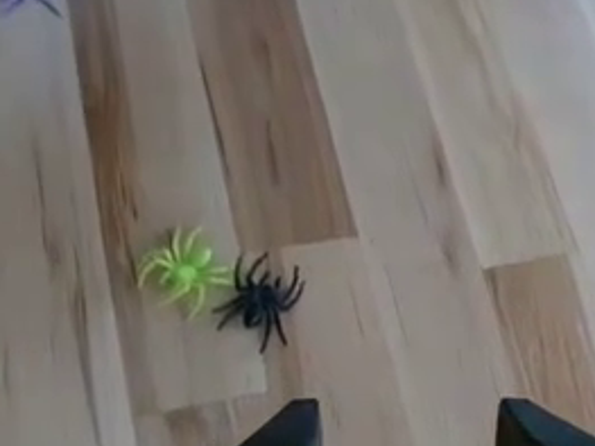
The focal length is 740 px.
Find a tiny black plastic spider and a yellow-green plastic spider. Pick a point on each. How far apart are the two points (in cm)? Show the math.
Tiny black plastic spider: at (270, 295), depth ~ 25.2 cm
Yellow-green plastic spider: at (184, 259), depth ~ 24.8 cm
Offset across the image ~ 3.1 cm
Depth offset = 25.2 - 24.8 = 0.4 cm
Straight-line distance = sqrt(offset across the image**2 + depth offset**2) = sqrt(3.1**2 + 0.4**2) = 3.1 cm
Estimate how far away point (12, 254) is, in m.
0.235
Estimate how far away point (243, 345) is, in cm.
24.4
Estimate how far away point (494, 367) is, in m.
0.265
